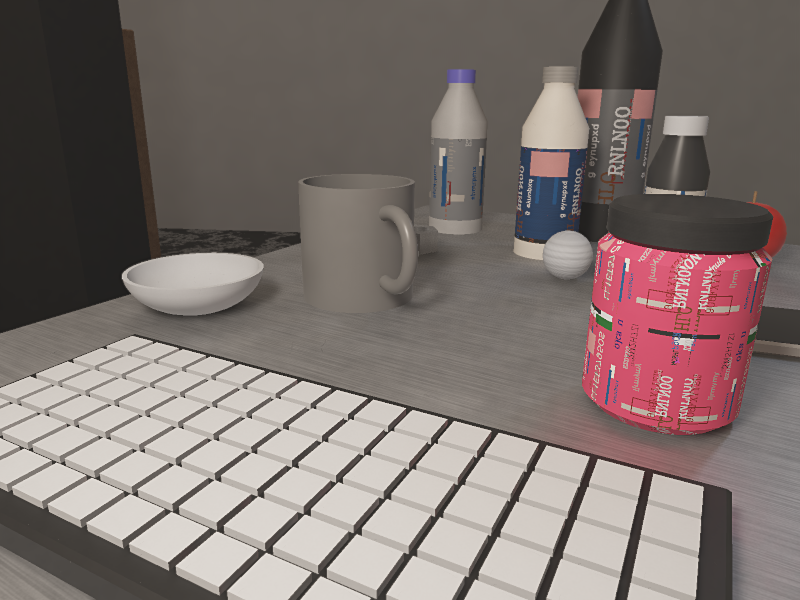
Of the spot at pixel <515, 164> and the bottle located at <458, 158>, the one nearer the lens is the bottle located at <458, 158>.
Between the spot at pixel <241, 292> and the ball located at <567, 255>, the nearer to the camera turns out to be the spot at pixel <241, 292>.
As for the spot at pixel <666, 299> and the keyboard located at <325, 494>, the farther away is the spot at pixel <666, 299>.
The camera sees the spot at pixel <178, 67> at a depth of 144 inches.
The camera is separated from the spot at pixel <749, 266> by 9 inches.
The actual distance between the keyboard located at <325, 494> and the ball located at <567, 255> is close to 13 inches.
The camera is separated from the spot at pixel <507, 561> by 7 inches.
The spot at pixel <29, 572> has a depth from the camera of 7 inches.
